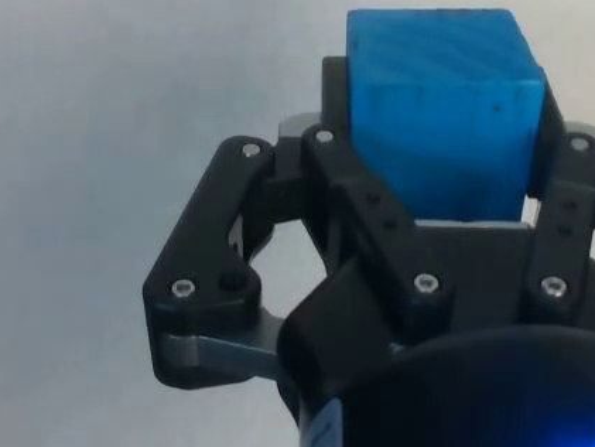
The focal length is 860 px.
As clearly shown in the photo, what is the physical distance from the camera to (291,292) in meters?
0.483

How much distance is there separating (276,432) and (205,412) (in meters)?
0.047

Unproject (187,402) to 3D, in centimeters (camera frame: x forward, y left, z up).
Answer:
(53.4, 6.8, -11.0)

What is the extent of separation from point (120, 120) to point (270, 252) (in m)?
0.107

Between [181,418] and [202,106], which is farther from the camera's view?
[181,418]

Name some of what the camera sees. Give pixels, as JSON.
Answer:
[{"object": "blue block", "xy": [443, 111]}]

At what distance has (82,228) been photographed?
18.30 inches

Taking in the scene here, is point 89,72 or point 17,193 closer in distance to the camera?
point 89,72

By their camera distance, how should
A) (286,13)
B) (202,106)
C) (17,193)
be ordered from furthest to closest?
1. (17,193)
2. (202,106)
3. (286,13)

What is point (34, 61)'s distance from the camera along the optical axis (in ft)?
1.354

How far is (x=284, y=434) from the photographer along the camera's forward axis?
21.55 inches

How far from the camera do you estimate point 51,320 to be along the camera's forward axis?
50.1 centimetres

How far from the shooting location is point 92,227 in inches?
18.27

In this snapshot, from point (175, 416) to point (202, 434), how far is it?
22mm

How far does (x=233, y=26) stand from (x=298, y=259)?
0.136 m

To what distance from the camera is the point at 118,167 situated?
0.443 m

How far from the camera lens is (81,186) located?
0.450 meters

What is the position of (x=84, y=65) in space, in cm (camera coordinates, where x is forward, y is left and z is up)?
(41.3, 10.2, 7.5)
